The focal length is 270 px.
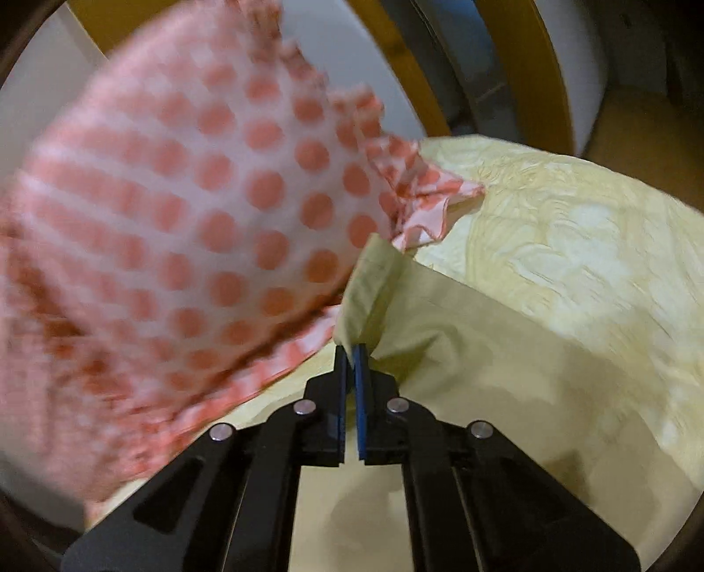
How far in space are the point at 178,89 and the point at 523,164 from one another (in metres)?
0.282

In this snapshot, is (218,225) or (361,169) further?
(361,169)

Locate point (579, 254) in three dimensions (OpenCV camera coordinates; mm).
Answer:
(136, -22, 119)

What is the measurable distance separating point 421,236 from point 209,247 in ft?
0.480

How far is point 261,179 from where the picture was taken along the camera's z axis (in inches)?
5.82

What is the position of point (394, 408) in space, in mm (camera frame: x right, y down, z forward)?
(12, 35, 74)

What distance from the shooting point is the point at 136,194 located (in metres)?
0.125

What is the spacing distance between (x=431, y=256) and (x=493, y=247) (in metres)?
0.045

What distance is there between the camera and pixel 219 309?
6.51 inches

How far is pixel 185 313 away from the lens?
6.16 inches

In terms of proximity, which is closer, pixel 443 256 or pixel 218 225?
pixel 218 225

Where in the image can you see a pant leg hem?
(374, 282)

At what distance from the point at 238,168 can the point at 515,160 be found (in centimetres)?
23.1

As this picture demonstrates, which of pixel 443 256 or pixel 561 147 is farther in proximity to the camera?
pixel 561 147

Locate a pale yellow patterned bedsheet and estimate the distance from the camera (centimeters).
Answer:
(572, 229), 12.9 centimeters

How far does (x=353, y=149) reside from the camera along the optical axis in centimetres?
18.0

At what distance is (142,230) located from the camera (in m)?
0.130

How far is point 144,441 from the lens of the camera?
177 millimetres

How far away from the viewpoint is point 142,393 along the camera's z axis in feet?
0.557
